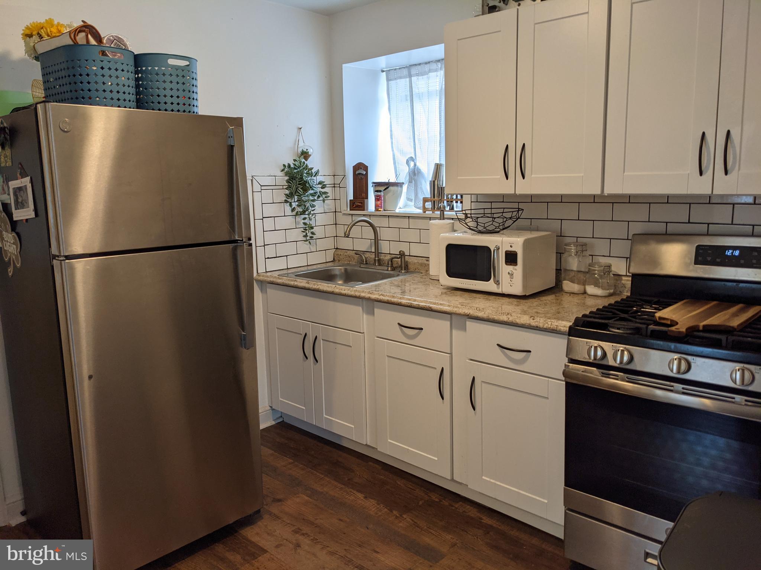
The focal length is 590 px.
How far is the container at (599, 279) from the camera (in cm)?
263.1
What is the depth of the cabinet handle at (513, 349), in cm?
230.0
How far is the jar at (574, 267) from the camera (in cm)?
269.6
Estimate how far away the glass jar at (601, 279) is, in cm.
263.1
